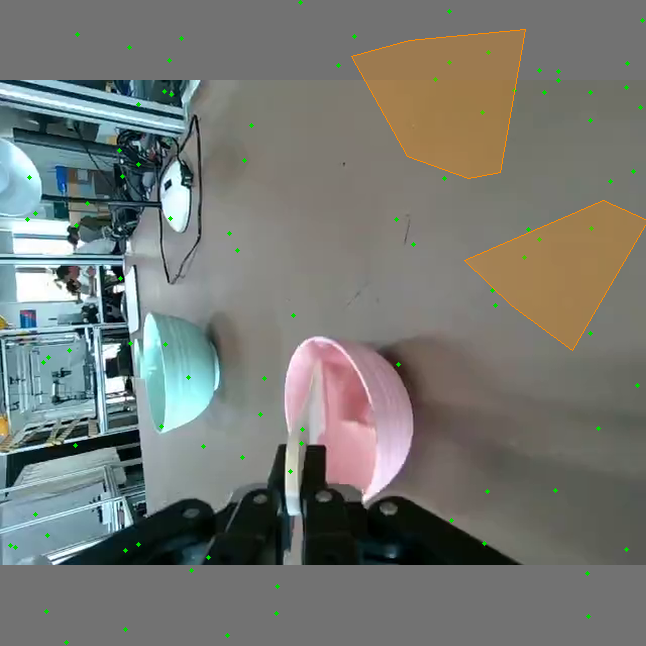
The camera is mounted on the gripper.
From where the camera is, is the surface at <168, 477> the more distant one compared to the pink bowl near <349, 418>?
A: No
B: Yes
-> B: Yes
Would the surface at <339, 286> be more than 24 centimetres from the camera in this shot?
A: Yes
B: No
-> A: Yes
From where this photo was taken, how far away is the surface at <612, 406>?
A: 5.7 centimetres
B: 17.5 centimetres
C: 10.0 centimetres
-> B: 17.5 centimetres
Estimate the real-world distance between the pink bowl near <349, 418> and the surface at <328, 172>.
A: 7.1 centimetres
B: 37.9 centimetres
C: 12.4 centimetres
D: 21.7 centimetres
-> D: 21.7 centimetres
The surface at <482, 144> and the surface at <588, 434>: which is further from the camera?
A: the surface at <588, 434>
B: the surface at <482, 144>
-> B: the surface at <482, 144>
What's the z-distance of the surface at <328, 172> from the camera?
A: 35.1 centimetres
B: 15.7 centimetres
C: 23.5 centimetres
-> A: 35.1 centimetres
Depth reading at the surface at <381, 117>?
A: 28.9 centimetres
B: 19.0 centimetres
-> A: 28.9 centimetres
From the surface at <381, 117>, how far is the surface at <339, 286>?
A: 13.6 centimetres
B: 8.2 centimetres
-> A: 13.6 centimetres
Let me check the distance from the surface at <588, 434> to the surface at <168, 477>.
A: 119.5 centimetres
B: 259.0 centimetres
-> A: 119.5 centimetres
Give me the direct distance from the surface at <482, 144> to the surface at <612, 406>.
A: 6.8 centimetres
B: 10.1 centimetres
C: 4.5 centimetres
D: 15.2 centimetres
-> D: 15.2 centimetres
